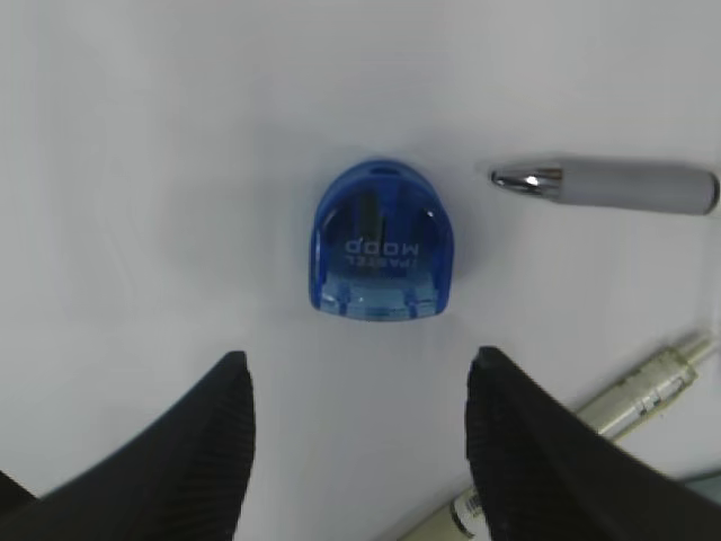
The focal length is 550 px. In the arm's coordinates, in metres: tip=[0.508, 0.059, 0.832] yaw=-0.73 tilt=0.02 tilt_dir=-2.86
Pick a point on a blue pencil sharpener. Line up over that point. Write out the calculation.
Blue pencil sharpener: pixel (383, 249)
Going straight down, the gripper lands at: (357, 313)
Gap right in the picture ≈ 0.007 m
Gap up in the picture ≈ 0.018 m
Picture right, in the arm's axes = (cos(yaw), sin(yaw)) = (cos(-0.73), sin(-0.73)) = (0.745, -0.667)
Picture up, in the arm's axes = (-sin(yaw), cos(yaw)) = (0.667, 0.745)
Move = gap right × picture right + gap up × picture up = 0.007 × (0.745, -0.667) + 0.018 × (0.667, 0.745) = (0.017, 0.009) m
Goal = tip + move = (0.508, 0.059) + (0.017, 0.009) = (0.525, 0.068) m
Distance to move = √(0.017² + 0.009²) = 0.019 m
Lined up to begin with (within 0.02 m)? 0.019 < 0.02, so yes
